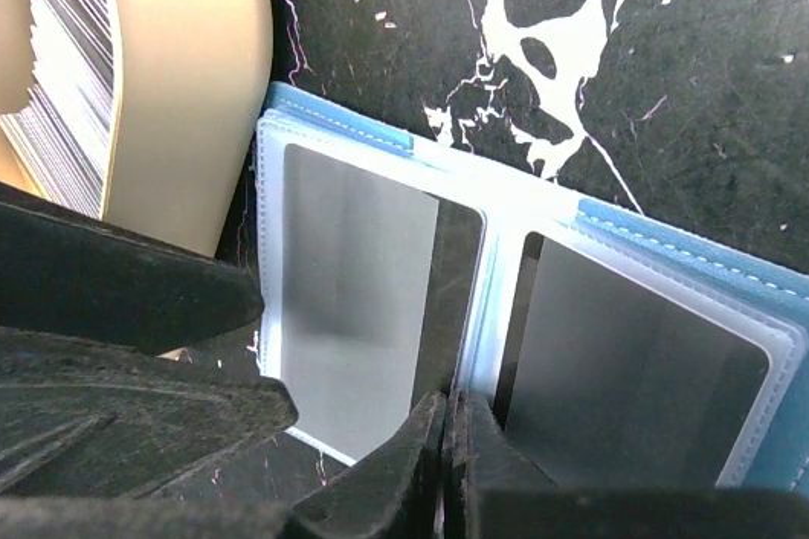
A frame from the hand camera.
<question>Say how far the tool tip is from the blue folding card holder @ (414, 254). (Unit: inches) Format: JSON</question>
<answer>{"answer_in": 1.4}</answer>
